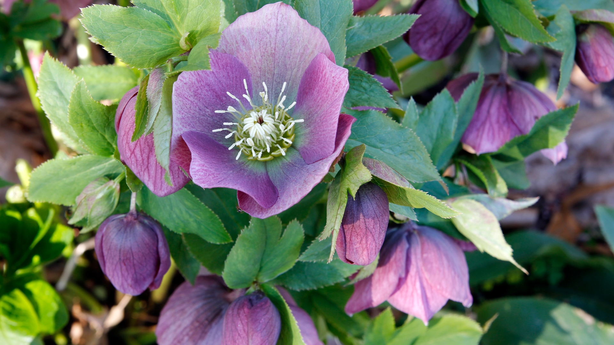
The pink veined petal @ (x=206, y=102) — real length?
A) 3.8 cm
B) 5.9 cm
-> A) 3.8 cm
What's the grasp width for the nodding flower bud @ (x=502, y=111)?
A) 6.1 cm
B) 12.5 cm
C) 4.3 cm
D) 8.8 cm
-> C) 4.3 cm
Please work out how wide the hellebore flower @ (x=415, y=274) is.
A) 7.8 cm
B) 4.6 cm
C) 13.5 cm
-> B) 4.6 cm
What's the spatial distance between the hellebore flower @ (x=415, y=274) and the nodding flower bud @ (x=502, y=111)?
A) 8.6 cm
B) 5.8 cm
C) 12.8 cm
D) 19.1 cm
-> A) 8.6 cm
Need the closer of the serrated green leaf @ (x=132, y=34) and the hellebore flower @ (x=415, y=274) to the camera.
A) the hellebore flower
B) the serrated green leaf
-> B) the serrated green leaf
